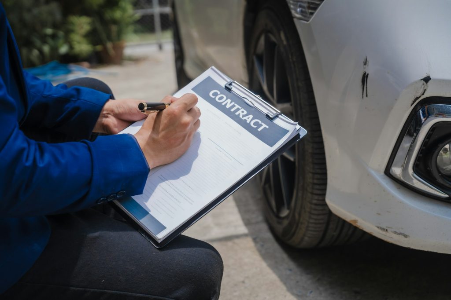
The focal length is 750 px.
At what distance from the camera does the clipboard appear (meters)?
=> 1.121 metres
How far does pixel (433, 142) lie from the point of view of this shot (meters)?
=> 1.104 metres
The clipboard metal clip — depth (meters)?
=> 1.216 metres
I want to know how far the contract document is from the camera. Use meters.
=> 1.160 metres
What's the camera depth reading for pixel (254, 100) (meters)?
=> 1.216 metres
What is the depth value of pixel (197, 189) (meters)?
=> 1.127 metres
